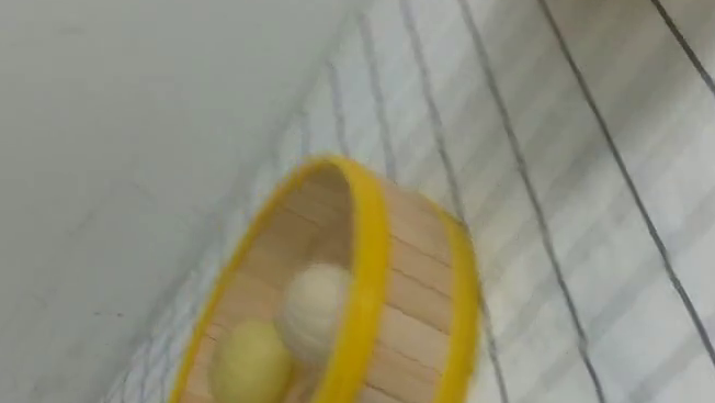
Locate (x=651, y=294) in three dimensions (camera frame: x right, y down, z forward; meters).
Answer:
(0.109, 0.034, 0.360)

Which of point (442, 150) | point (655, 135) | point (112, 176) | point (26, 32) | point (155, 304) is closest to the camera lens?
point (655, 135)

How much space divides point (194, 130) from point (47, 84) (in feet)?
0.386

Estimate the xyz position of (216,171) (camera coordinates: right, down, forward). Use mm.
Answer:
(-121, -25, 872)

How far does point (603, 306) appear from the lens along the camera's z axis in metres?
0.383

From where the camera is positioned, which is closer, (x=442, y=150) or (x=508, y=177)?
(x=508, y=177)

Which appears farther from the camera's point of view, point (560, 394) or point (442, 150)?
point (442, 150)

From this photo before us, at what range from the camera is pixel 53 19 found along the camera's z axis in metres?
0.786

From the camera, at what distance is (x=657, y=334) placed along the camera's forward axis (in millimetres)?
349

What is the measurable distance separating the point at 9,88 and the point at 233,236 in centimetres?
20.9

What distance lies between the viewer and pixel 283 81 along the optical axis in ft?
2.733

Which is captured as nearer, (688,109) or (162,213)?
(688,109)

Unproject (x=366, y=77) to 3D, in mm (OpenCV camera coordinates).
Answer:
(7, -92, 752)

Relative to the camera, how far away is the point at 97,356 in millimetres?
965

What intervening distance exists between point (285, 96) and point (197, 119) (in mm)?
75

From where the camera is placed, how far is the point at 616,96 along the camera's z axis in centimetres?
43.6

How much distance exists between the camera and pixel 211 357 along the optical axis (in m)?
0.600

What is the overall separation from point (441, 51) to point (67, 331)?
0.494 metres

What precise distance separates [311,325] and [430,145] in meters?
0.166

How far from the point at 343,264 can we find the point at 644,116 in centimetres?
21.8

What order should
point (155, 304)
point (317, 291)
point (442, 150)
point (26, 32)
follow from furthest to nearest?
point (155, 304), point (26, 32), point (442, 150), point (317, 291)

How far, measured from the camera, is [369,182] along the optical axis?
47.9cm

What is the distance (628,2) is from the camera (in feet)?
1.495
